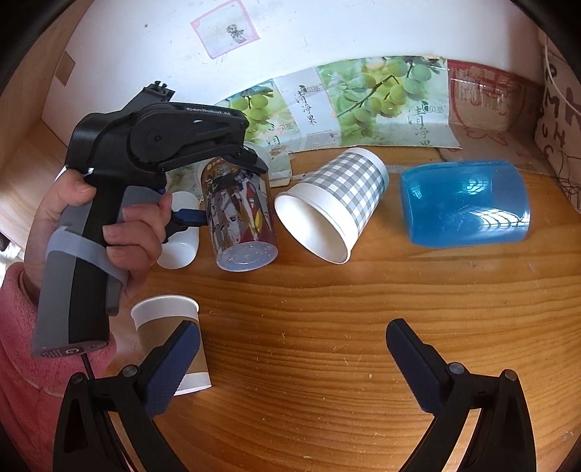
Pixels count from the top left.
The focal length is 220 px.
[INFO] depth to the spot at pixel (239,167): 197 mm
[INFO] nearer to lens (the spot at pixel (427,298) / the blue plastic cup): The blue plastic cup
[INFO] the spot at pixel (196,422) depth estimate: 164 mm
